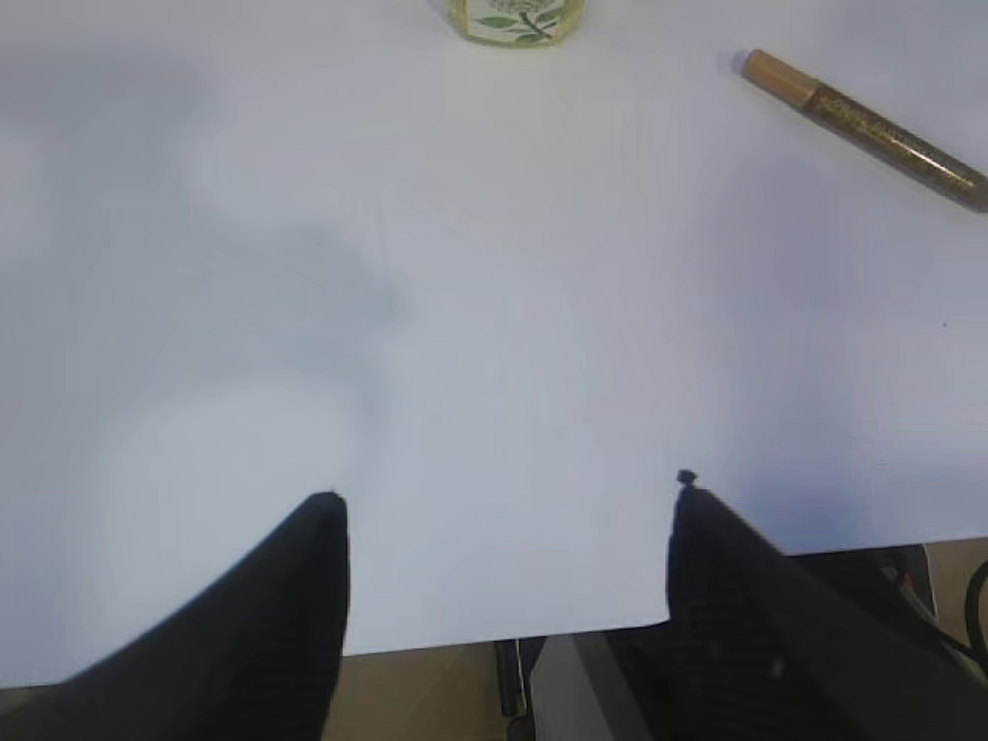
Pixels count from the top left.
does the yellow-liquid plastic bottle fall within 15 centimeters of gripper tips

No

In this image, how far are the gripper's fingertips from the gold glue pen in centimeters?

Approximately 29.7 centimeters.

